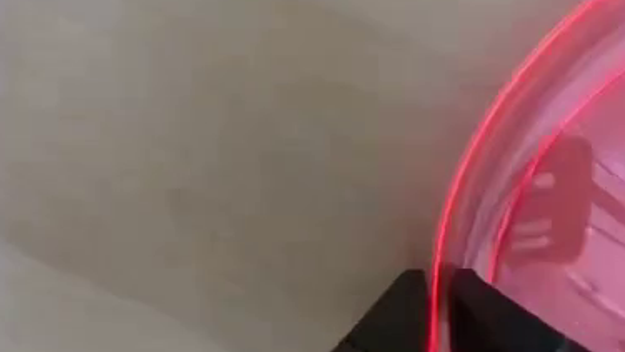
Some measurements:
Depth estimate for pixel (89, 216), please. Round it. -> 10 centimetres
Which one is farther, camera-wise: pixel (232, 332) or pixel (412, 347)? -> Pixel (232, 332)
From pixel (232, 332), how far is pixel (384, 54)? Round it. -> 6 centimetres
